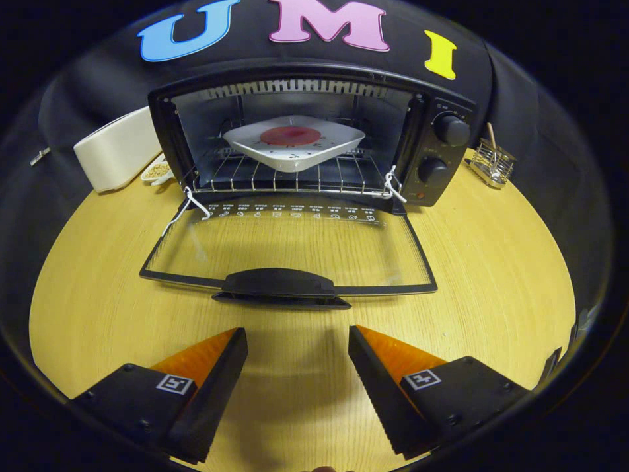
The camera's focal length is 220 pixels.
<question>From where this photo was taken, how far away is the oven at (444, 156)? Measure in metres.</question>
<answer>~0.192 metres.</answer>
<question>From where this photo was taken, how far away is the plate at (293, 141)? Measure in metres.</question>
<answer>~0.231 metres.</answer>
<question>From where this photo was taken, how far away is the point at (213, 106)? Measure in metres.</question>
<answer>~0.221 metres.</answer>
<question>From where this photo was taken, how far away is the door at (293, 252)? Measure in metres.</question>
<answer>~0.220 metres.</answer>
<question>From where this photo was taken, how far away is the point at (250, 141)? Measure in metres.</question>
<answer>~0.231 metres.</answer>
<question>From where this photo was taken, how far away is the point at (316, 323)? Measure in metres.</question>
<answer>~0.173 metres.</answer>
